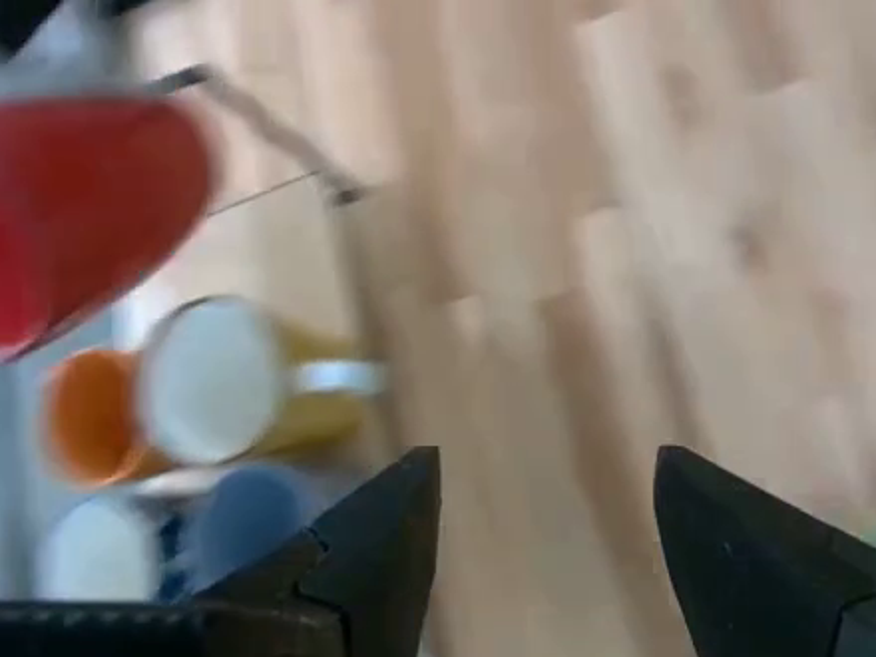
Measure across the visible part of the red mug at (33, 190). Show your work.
True span ≈ 7.2 cm
Edge pixels: (30, 348), (35, 97)
Span in pixels = sqrt((35 - 30)^2 + (348 - 97)^2) = 251 px
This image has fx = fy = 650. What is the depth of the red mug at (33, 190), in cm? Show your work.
Distance from the camera = focal length * true span / span in pixels = 650 * 7.2 / 251 = 18.6 cm
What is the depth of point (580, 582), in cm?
43.6
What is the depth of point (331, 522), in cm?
7.6
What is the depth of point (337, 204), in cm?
47.7
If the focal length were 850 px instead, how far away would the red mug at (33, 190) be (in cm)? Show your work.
Distance from the camera = focal length * true span / span in pixels = 850 * 7.2 / 251 = 24.4 cm
